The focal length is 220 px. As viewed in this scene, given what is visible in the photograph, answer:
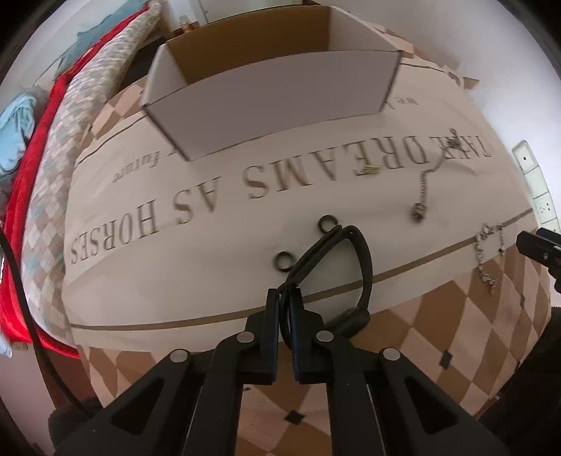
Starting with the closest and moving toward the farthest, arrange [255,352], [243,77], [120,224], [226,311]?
1. [255,352]
2. [243,77]
3. [226,311]
4. [120,224]

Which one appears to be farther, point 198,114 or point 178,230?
point 178,230

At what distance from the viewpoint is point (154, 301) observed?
5.45 inches

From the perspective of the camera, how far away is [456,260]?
12.5 centimetres

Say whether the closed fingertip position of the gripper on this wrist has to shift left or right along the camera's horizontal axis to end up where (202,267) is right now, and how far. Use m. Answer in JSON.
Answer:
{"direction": "left", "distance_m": 0.054}

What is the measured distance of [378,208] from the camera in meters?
0.139

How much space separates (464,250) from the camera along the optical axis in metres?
0.125

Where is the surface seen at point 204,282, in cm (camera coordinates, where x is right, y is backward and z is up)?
(-5.3, -13.9, -3.0)

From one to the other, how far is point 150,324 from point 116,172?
160 mm

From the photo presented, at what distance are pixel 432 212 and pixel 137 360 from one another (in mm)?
265

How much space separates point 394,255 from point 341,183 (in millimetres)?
63

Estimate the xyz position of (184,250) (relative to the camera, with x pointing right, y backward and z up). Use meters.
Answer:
(-0.071, -0.145, -0.009)

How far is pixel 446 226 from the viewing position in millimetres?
131

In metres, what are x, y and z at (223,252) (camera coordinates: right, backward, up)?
(-0.040, -0.142, -0.009)

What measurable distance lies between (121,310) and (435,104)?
0.374 meters

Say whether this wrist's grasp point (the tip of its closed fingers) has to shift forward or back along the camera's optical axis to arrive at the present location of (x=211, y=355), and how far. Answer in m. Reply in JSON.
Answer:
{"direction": "back", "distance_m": 0.060}

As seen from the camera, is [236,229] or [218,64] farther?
[218,64]

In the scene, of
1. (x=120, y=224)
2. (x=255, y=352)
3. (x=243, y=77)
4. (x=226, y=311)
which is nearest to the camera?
(x=255, y=352)

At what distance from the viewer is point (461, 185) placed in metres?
0.136

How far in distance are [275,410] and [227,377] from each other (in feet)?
0.319

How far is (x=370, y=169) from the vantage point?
146 mm

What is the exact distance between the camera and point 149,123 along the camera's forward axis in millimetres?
183

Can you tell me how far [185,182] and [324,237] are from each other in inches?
4.61

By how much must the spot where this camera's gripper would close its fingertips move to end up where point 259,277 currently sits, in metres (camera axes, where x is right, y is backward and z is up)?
(-0.014, -0.006, 0.010)

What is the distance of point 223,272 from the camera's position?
0.139 meters

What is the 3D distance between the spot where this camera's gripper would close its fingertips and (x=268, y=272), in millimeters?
17
